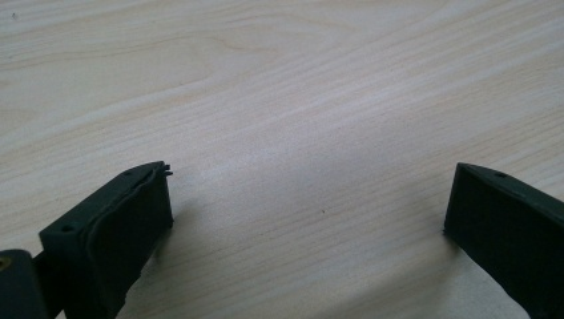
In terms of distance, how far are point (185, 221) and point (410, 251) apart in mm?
78

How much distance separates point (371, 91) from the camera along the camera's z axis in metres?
0.125

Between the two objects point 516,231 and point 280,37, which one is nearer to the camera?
point 516,231

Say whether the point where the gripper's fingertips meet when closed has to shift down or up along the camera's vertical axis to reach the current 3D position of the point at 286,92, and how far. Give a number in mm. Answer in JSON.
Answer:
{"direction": "up", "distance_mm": 37}

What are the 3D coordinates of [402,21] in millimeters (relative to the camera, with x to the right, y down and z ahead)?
(60, -69, 144)

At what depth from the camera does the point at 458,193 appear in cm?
8.2

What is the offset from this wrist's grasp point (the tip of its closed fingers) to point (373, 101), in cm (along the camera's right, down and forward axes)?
(2.9, -3.2, 0.9)

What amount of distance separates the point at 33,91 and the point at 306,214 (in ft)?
0.431

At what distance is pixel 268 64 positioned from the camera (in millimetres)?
132

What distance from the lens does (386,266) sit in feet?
0.310

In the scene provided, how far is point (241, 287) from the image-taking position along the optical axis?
0.092 metres

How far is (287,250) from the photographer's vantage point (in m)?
0.097

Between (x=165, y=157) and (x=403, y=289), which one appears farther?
(x=165, y=157)

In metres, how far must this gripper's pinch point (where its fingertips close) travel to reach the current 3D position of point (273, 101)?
0.036

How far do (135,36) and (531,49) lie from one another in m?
0.190

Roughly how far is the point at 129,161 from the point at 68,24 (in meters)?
0.091

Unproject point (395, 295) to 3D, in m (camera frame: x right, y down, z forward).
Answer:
(0.036, 0.043, 0.091)

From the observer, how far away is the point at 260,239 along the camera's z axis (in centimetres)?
9.9

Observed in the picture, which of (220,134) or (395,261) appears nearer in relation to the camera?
(395,261)

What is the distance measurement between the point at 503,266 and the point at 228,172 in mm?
87

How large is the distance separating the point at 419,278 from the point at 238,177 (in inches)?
2.77

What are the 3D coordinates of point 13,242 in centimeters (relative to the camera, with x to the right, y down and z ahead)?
(-9.3, 2.9, 10.0)

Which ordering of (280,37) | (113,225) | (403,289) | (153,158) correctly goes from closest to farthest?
(113,225) → (403,289) → (153,158) → (280,37)

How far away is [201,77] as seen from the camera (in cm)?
12.9

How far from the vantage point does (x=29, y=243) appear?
10.0cm

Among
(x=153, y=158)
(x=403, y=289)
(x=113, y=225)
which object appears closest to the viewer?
(x=113, y=225)

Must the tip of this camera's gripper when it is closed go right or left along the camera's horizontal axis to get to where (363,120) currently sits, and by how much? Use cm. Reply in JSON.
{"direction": "right", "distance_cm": 2.4}
